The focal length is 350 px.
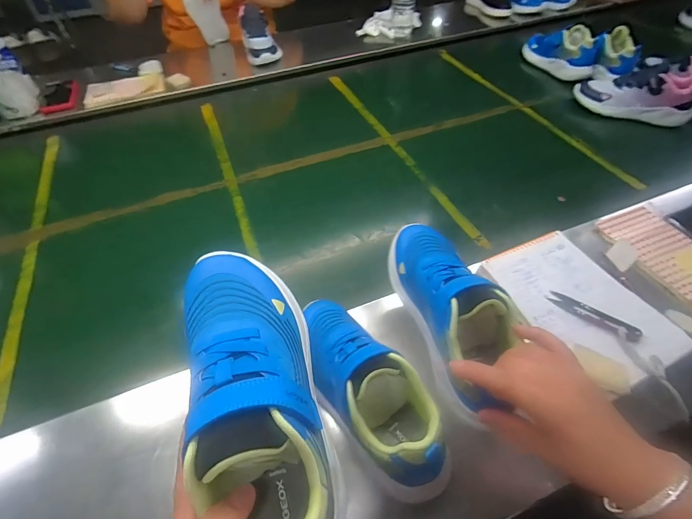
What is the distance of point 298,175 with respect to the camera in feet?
2.420

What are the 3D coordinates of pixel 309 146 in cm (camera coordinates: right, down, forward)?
(-11.4, -35.2, 109.1)

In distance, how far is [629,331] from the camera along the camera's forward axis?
1.364ft

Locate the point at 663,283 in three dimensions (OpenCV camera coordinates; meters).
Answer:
(0.424, 0.032, 0.467)

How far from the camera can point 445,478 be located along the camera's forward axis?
1.049 ft

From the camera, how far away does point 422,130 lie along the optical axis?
2.517ft

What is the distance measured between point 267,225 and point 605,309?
605 millimetres

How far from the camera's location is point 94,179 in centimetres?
97.2

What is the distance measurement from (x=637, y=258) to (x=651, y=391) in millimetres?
197

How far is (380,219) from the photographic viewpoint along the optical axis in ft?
2.247

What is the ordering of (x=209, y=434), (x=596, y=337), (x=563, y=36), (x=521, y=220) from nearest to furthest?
(x=209, y=434)
(x=596, y=337)
(x=521, y=220)
(x=563, y=36)

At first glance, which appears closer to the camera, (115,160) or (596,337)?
(596,337)

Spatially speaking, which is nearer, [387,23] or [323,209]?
[323,209]

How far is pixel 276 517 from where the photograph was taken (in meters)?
0.233

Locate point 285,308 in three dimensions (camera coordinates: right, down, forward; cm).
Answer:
(-4.9, 4.0, 28.2)

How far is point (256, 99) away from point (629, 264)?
0.949 metres

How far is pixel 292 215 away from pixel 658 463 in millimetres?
652

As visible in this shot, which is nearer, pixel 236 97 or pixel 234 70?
pixel 236 97

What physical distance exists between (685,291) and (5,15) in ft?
6.521

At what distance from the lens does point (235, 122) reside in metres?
1.018

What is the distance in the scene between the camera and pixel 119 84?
862mm

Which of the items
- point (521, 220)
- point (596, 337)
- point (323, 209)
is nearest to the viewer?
point (596, 337)

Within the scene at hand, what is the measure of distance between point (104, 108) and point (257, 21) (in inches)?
18.00
